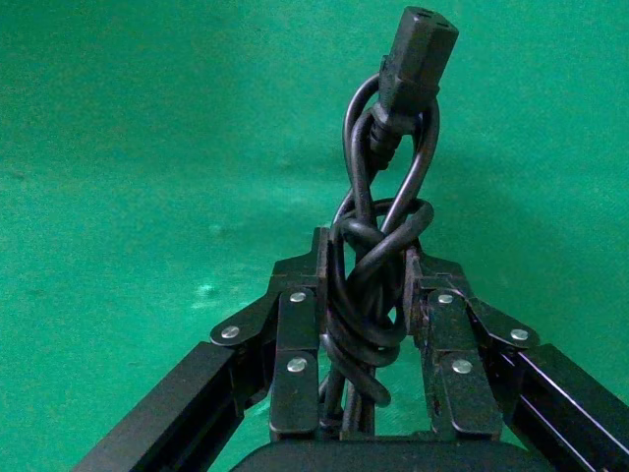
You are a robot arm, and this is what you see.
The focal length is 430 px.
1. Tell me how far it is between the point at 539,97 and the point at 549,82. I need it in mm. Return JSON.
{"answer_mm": 8}
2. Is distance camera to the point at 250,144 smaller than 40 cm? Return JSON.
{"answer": true}
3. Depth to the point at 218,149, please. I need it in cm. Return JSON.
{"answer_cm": 21.1}
